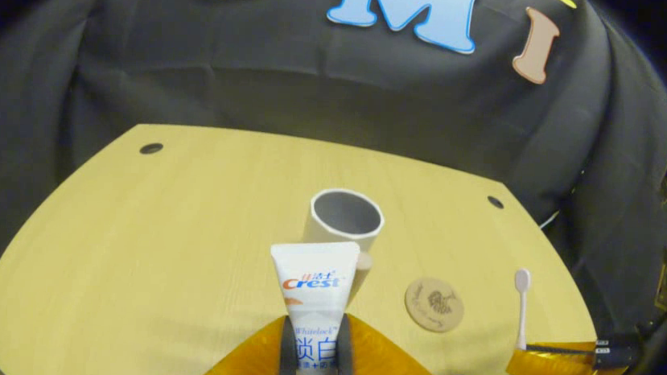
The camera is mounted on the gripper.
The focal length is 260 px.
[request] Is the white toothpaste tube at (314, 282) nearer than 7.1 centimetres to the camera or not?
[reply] Nope.
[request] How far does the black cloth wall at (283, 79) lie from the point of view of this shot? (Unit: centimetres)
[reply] 59.4
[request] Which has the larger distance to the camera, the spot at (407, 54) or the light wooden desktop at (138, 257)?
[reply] spot at (407, 54)
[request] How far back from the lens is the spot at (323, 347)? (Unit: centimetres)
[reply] 10.5
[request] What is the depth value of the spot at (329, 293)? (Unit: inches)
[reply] 4.4
